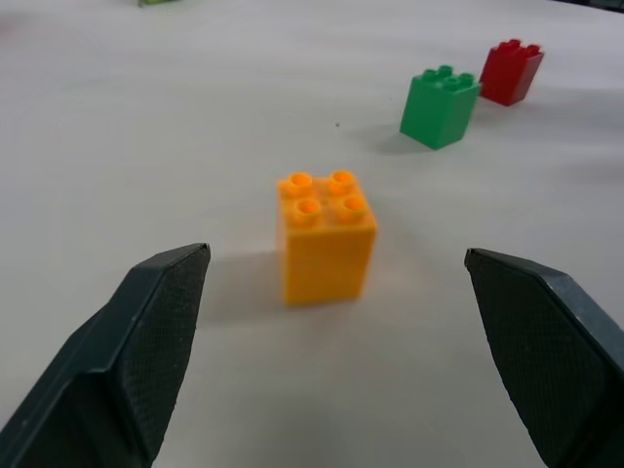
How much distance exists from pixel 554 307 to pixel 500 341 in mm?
19

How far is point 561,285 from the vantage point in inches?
2.86

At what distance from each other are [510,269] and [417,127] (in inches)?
7.67

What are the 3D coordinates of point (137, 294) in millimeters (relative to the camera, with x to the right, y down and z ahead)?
(-31, 11, 68)

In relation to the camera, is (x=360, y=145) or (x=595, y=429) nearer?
(x=595, y=429)

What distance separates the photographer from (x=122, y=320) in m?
0.063

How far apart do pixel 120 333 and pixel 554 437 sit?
0.076 metres

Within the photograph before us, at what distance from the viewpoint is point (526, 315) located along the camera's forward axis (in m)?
0.076

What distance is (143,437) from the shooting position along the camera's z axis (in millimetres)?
63

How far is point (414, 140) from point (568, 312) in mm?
212

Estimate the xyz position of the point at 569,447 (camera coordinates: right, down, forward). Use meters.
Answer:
(0.043, 0.036, 0.063)

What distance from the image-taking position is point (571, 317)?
65mm

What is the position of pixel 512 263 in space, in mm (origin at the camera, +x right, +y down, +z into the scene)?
(44, 6, 85)

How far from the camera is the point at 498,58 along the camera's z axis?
31.0cm

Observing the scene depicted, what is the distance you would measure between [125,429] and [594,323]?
0.079 m

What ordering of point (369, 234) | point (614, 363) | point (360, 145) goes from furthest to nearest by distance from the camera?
point (360, 145), point (369, 234), point (614, 363)

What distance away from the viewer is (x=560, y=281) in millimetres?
74

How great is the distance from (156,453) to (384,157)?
21.1 cm

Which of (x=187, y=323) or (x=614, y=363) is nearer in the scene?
(x=614, y=363)

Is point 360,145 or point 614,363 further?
point 360,145

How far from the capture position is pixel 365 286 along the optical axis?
16.2cm

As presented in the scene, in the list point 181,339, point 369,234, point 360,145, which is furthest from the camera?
point 360,145

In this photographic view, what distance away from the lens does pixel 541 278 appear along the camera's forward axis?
75 mm
